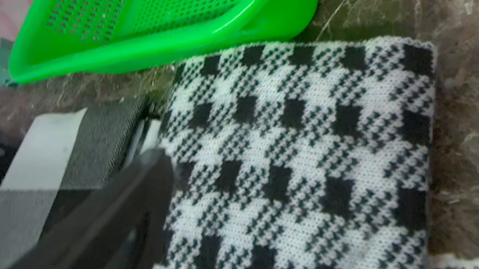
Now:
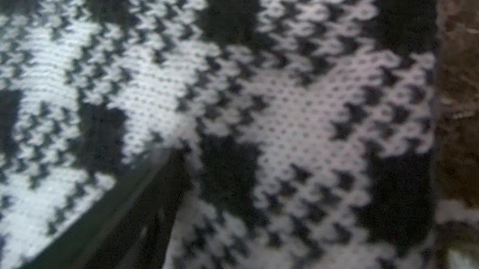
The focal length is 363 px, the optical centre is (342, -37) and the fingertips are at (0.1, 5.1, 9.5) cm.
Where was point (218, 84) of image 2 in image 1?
[338, 154]
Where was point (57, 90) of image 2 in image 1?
[260, 160]
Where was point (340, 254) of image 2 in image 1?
[384, 230]
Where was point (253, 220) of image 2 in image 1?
[347, 217]
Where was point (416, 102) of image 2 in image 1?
[418, 166]
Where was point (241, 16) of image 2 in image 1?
[350, 124]
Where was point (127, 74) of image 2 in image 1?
[296, 151]
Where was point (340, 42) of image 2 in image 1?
[388, 135]
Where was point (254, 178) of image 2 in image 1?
[350, 196]
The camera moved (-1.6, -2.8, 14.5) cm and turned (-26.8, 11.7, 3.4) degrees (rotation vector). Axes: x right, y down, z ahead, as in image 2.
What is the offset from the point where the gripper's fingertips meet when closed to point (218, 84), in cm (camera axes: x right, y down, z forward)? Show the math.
Match in image 1: (338, 154)
Lens distortion: small, but non-square pixels can throw off triangulation
Estimated depth ≈ 9.0 cm
Right of the camera ≈ -3.1 cm
Down from the camera ≈ 2.8 cm
From the fingertips = (right, down, depth) − fingertips = (-3.1, 2.8, 9.0) − (0.1, 5.1, 9.5) = (-3.2, -2.3, -0.5) cm
Would closing now pinch that exact spot? no
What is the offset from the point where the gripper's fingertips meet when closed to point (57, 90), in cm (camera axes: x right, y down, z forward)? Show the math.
Match in image 1: (260, 160)
Lens distortion: small
Corrected for the turn = (260, 160) rotated by (26.8, -11.7, -3.4) degrees = (199, -15)
Parallax in x = 199 − 57 = 142 px
Pixels from centre = 199 − 342 = -143 px
Depth = (focal length × move right − pixels from centre × move ahead) ÷ parallax = (363 × (-1.6) − (-143) × 14.5) ÷ 142 = (-580.8 − (-2073.5)) ÷ 142 = 1492.7 ÷ 142 = 10.5 cm
Right of the camera ≈ -8.3 cm
Down from the camera ≈ 3.4 cm
From the fingertips = (right, down, depth) − fingertips = (-8.3, 3.4, 10.5) − (0.1, 5.1, 9.5) = (-8.4, -1.7, 1.0) cm
Would closing now pinch that exact spot? no
